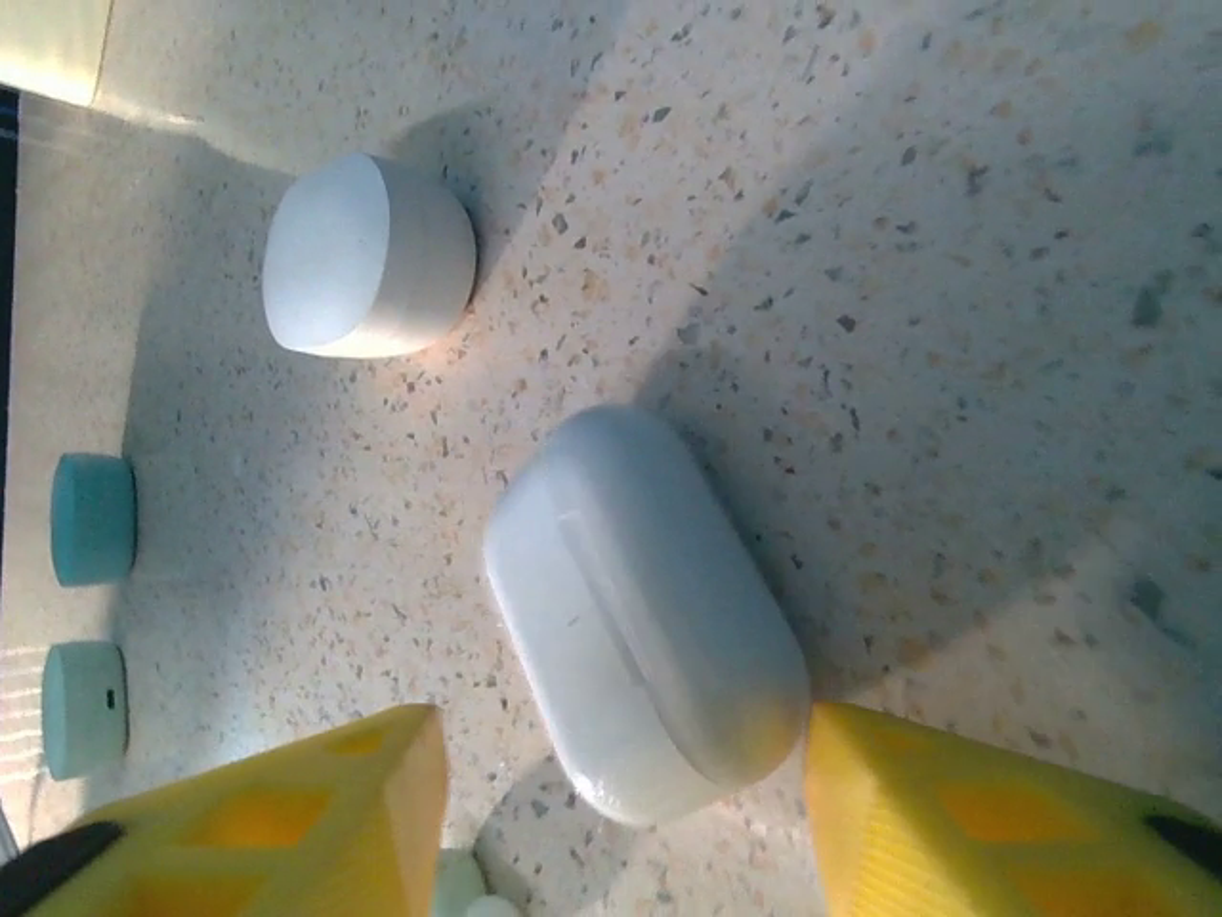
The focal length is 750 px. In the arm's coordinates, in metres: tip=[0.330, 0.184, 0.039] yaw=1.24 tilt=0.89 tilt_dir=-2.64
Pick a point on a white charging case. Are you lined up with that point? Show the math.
White charging case: pixel (648, 612)
Spot straight below the gripper: (656, 733)
Offset right in the image ~ 0.000 m
Offset up in the image ~ 0.017 m
Image right, in the arm's axes = (cos(yaw), sin(yaw)) = (cos(1.24), sin(1.24)) = (0.325, 0.946)
Image up, in the arm's axes = (-sin(yaw), cos(yaw)) = (-0.946, 0.325)
Move = offset right * image right + offset up * image up = 0.000 * (0.325, 0.946) + 0.017 * (-0.946, 0.325) = (-0.016, 0.006) m
Target = tip + move = (0.330, 0.184) + (-0.016, 0.006) = (0.314, 0.190) m
Length of the move = sqrt((-0.016)**2 + 0.006**2) = 0.017 m
Lined up (within 0.02 m)? 0.017 < 0.02, so yes
